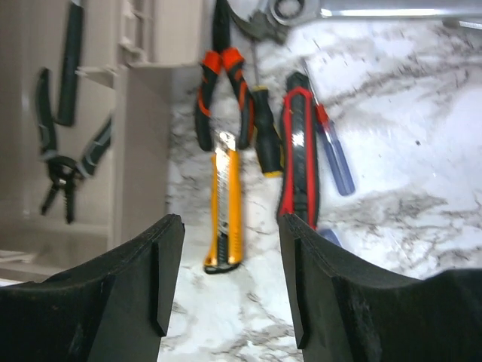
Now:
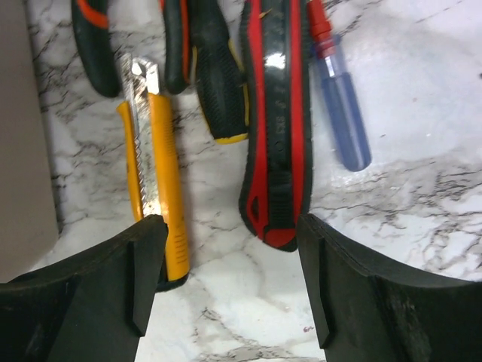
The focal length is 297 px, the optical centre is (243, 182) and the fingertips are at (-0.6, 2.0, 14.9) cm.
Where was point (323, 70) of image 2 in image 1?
[324, 139]
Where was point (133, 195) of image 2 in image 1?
[213, 210]
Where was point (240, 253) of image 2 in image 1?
[274, 250]
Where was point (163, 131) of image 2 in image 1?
[235, 170]
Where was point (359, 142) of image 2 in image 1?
[347, 179]
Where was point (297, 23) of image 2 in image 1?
[309, 115]
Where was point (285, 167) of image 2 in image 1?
[304, 193]
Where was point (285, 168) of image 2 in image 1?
[303, 193]
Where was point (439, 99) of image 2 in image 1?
[394, 155]
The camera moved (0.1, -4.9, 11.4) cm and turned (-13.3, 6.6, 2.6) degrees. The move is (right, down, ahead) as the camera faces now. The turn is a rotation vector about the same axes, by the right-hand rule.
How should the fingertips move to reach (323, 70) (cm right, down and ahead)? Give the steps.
Same point in image 1: (324, 139)
Lens distortion: small
Corrected for the turn = (324, 139) rotated by (13.3, -6.6, -2.6) degrees = (288, 64)
Shift in x = 288 - 323 = -35 px
Pixels from centre = 288 - 243 = 45 px
Depth = (focal length * move right - pixels from centre * move ahead) / shift = (297 * 0.1 - 45 * 11.4) / (-35) = (29.7 - 513) / (-35) = -483.3 / (-35) = 13.8 cm
Right of the camera = (x - centre x) * depth / focal length = (323 - 243) * 13.8 / 297 = 3.7 cm
Down from the camera = (y - centre y) * depth / focal length = (70 - 182) * 13.8 / 297 = -5.2 cm
From the fingertips = (right, down, depth) - fingertips = (3.7, -5.2, 13.8) - (-0.6, 2.0, 14.9) = (4.3, -7.2, -1.1) cm
Between the fingers? no
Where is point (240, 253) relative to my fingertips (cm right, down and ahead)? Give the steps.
Same point in image 1: (274, 250)
Lens distortion: small
Corrected for the turn = (274, 250) rotated by (13.3, -6.6, -2.6) degrees = (241, 179)
Shift in y = 179 - 253 = -74 px
Pixels from centre = 179 - 182 = -3 px
Depth = (focal length * move down - pixels from centre * move ahead) / shift = (297 * (-4.9) - (-3) * 11.4) / (-74) = (-1455.3 - (-34.2)) / (-74) = -1421.1 / (-74) = 19.2 cm
Right of the camera = (x - centre x) * depth / focal length = (240 - 243) * 19.2 / 297 = -0.2 cm
Down from the camera = (y - centre y) * depth / focal length = (253 - 182) * 19.2 / 297 = 4.6 cm
From the fingertips = (right, down, depth) - fingertips = (-0.2, 4.6, 19.2) - (-0.6, 2.0, 14.9) = (0.4, 2.6, 4.3) cm
Between the fingers? no
